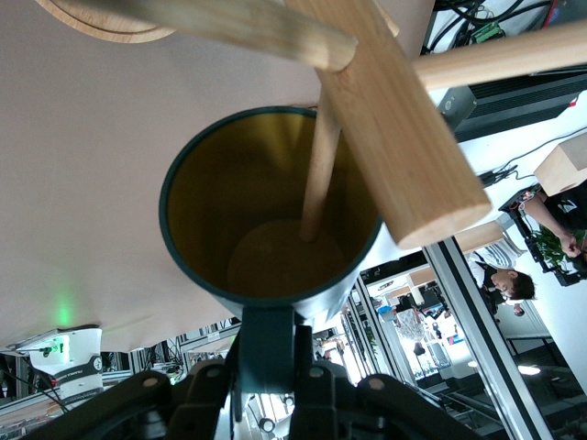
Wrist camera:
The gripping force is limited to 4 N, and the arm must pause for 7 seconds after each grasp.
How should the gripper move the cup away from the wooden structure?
It should keep a steady hold on the cup and draw it slowly clear of the wooden peg without striking the wood.
distance camera the thick post near <404, 137>
Give it in m.
The thick post near <404, 137> appears at a camera distance of 0.083 m.
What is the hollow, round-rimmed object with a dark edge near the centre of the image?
It is a cup or mug.
Pixel <130, 422> is how far from the thick post near <404, 137>, in m?
The direct distance between the thick post near <404, 137> and pixel <130, 422> works out to 0.105 m.
Work out how far pixel <108, 214> is from the camera's viewpoint. Give it in m.
The distance from the camera to pixel <108, 214> comes out to 0.569 m.
I'd like to know how much farther pixel <251, 159> is than pixel <130, 422> from where the camera is. Give it in m.
Compared with pixel <130, 422>, pixel <251, 159> is farther from the lens by 0.059 m.
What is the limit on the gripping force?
4 N
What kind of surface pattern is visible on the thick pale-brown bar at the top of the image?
Wood grain
